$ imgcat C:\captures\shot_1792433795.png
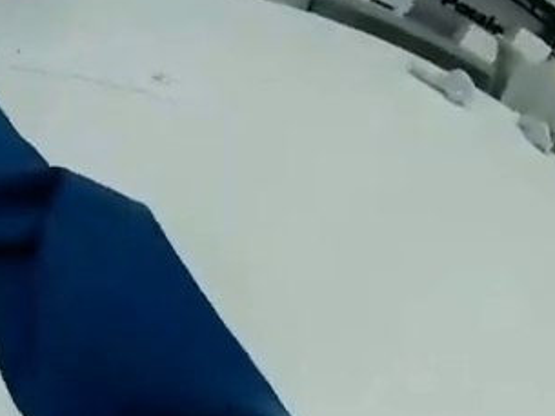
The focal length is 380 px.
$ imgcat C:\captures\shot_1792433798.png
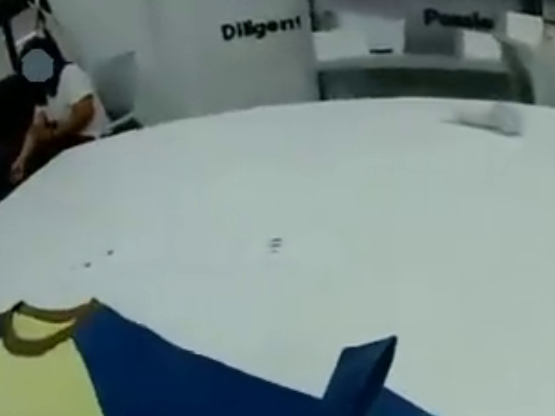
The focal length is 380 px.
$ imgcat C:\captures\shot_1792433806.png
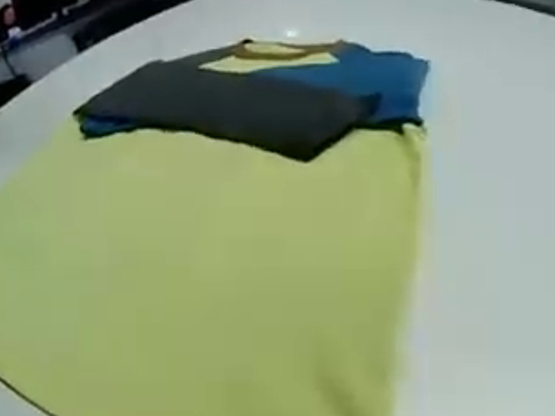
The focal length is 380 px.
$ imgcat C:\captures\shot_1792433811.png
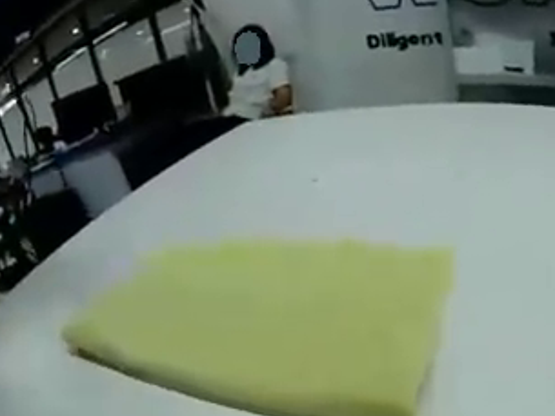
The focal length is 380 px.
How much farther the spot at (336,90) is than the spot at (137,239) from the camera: 84.9 inches.
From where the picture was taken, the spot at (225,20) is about 99.6 inches away.
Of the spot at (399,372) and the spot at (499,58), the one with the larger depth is the spot at (499,58).
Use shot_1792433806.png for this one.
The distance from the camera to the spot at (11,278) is 7.9 inches.
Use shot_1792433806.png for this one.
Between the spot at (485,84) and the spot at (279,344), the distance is 12.7 inches.
